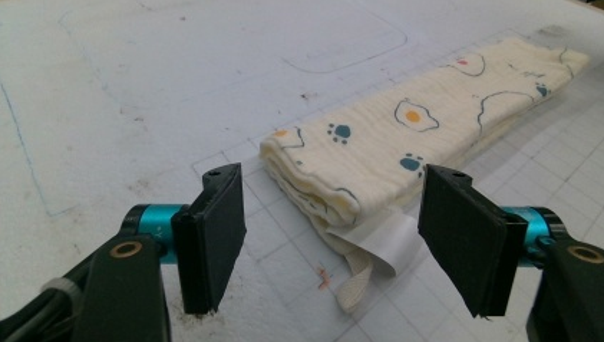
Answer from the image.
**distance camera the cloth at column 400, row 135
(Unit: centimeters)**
18.6

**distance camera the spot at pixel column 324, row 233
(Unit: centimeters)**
15.6

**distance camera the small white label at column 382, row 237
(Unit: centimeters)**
14.9

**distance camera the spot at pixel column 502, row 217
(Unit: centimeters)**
7.2

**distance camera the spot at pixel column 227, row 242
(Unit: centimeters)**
8.5

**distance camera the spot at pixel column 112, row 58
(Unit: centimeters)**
24.1

